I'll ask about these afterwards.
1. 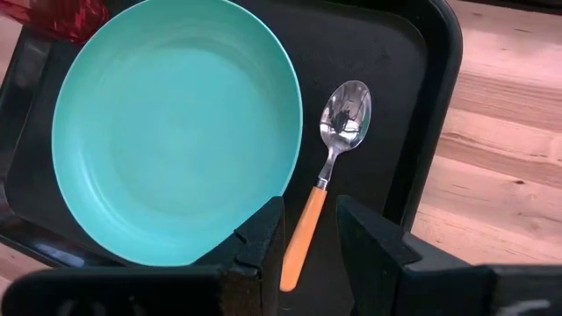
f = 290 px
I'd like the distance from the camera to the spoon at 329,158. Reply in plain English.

I'd say 10.2 in.

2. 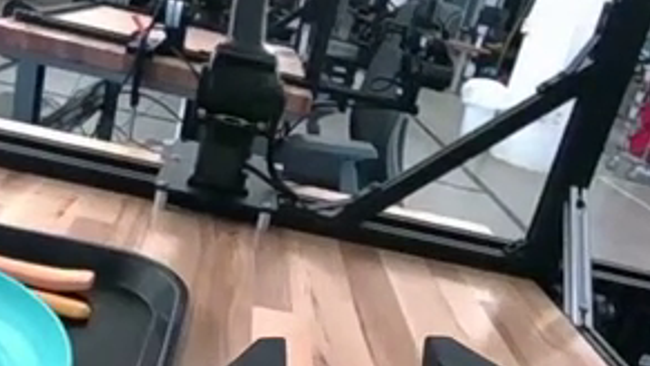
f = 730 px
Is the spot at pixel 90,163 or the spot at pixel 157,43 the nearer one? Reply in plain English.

Closer: the spot at pixel 90,163

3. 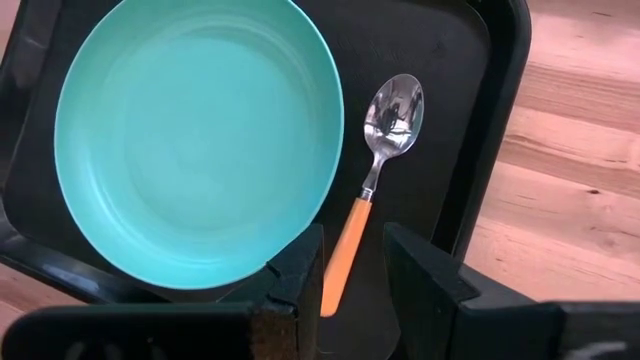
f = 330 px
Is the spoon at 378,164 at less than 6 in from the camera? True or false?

false

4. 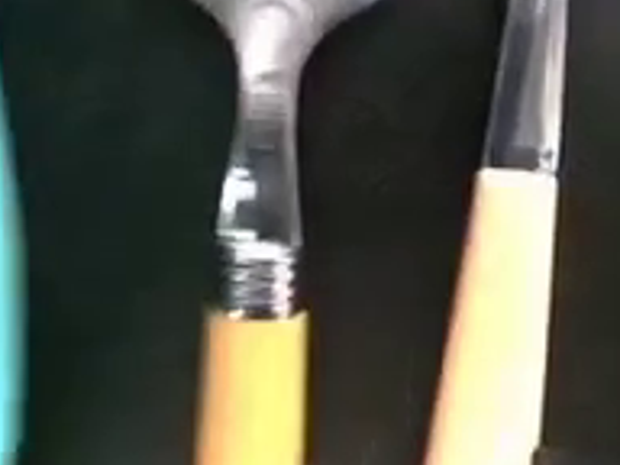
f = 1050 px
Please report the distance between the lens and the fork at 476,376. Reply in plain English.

The camera is 5.6 in from the fork at 476,376.

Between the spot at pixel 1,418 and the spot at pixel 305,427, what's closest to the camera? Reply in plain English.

The spot at pixel 1,418 is nearer.

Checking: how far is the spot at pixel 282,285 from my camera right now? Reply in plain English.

Maybe 5.7 in.

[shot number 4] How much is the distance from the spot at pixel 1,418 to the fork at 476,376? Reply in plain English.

Somewhere around 2.4 in.

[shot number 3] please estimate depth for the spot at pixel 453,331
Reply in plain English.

2.4 in or so.

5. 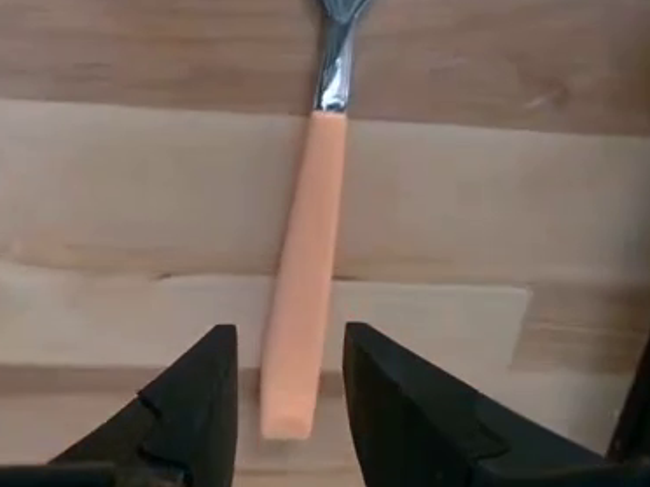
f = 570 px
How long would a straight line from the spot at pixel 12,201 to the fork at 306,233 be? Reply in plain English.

Close to 3.7 in.

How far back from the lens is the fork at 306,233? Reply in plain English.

7.4 in or so.

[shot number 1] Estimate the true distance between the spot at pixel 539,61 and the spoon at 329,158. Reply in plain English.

Close to 7.7 in.

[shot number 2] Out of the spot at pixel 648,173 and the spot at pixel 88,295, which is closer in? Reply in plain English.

It looks like the spot at pixel 88,295 is nearer.

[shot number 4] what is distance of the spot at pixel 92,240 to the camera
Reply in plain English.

That's 5.9 in.

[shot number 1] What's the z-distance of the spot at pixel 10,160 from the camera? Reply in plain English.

About 12.9 in from the camera.

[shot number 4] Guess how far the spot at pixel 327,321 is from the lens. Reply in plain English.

6.0 in, roughly.

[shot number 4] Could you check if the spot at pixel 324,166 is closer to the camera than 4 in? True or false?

false

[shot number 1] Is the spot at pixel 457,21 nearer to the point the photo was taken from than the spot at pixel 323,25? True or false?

true

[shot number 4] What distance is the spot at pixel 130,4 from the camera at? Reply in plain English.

5.7 in from the camera.

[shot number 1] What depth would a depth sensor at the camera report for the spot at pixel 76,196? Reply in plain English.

It's roughly 10.9 in from the lens.

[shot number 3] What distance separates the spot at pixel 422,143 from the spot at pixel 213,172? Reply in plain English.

approx 7.0 in

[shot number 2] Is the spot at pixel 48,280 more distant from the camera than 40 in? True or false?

false

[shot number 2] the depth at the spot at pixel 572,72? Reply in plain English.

29.5 in.

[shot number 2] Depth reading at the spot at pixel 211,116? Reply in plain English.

Around 29.0 in.

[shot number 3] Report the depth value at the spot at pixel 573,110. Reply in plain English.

Approximately 9.4 in.

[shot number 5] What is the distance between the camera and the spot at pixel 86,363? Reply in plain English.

Maybe 7.4 in.

